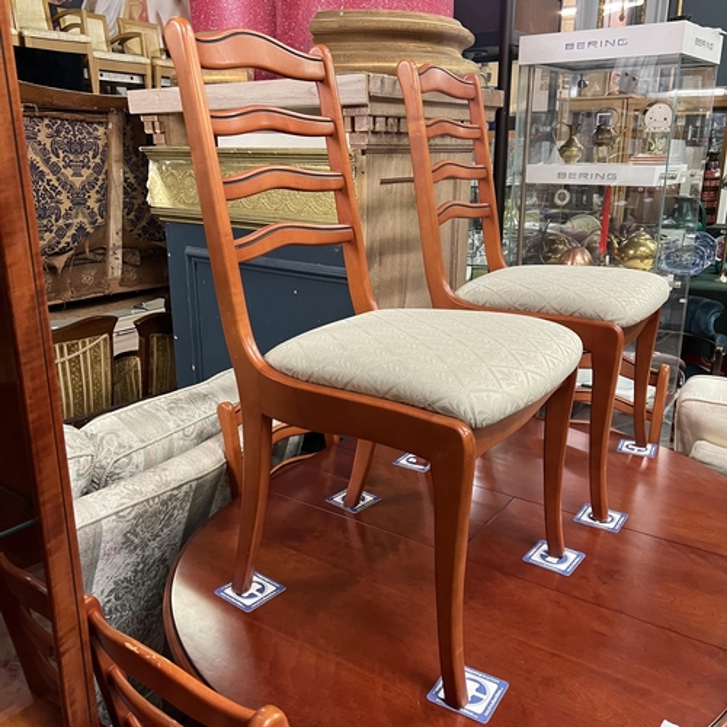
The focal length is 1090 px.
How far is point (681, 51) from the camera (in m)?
2.451
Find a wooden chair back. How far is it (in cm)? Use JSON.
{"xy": [263, 178], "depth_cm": 166.1}
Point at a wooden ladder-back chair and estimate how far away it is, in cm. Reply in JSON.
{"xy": [362, 349], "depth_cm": 152.5}
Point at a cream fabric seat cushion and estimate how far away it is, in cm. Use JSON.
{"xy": [436, 361], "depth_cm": 146.8}
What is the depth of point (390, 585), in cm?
169.3
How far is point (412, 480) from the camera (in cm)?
204.8
